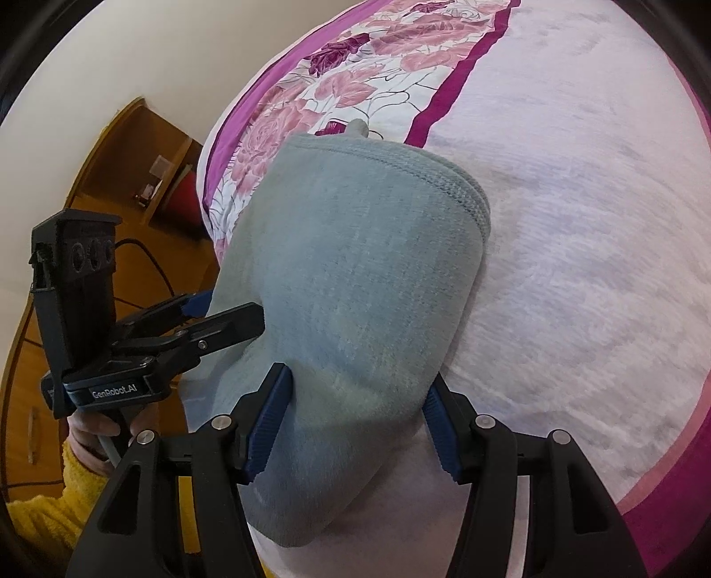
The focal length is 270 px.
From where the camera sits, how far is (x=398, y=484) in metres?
0.107

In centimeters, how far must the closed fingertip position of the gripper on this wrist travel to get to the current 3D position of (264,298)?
6.2

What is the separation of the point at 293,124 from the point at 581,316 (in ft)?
0.925

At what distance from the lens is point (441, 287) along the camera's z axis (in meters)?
0.096

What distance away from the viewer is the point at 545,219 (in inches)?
3.83

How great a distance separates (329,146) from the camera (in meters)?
0.125

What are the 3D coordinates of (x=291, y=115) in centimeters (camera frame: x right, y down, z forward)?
(-6.8, -19.2, 23.6)

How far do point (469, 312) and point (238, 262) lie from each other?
0.141 m

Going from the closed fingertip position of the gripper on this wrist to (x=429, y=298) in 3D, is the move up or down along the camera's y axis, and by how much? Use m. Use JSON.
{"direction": "up", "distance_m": 0.037}

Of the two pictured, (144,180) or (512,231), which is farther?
(144,180)

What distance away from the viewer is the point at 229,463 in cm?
6.2

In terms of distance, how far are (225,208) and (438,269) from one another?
27.6 cm

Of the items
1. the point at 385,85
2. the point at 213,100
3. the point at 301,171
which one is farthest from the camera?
the point at 213,100

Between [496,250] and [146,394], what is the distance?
0.175 meters

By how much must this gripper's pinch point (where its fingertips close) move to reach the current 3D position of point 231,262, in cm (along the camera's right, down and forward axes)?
(-8.6, -6.1, 4.4)

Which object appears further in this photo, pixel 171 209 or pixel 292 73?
pixel 171 209

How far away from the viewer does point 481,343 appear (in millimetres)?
104

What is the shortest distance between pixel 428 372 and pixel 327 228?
0.072 meters

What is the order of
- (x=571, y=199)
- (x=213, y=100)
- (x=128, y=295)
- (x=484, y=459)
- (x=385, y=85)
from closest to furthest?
(x=484, y=459) < (x=571, y=199) < (x=385, y=85) < (x=128, y=295) < (x=213, y=100)

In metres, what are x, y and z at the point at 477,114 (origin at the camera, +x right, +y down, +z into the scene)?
(0.075, -0.112, 0.127)

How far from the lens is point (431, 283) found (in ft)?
0.311

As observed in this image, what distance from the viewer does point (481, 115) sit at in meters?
0.126

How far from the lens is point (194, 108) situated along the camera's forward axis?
911 millimetres

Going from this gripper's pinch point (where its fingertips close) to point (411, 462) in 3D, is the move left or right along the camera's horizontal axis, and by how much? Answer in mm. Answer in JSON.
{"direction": "right", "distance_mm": 25}

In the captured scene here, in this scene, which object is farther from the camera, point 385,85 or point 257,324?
point 385,85

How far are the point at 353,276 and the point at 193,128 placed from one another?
1.425 metres

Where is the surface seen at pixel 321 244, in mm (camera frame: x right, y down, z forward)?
(-15, -23, 115)
